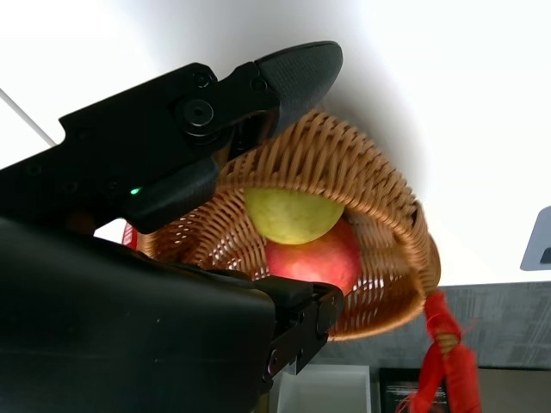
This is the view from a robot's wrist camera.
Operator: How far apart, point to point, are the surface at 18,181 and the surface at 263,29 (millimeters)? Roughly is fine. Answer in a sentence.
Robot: They're about 143mm apart.
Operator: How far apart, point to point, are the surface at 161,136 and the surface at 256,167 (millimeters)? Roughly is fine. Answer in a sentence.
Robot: They're about 62mm apart.
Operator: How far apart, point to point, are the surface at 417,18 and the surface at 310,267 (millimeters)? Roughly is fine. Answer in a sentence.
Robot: They're about 139mm apart.
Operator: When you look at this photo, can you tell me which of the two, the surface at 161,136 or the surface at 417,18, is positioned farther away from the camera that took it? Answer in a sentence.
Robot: The surface at 417,18 is the more distant one.
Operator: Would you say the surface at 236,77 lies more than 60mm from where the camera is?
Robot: yes
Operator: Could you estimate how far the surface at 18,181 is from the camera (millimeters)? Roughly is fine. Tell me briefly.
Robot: Estimated at 63mm.
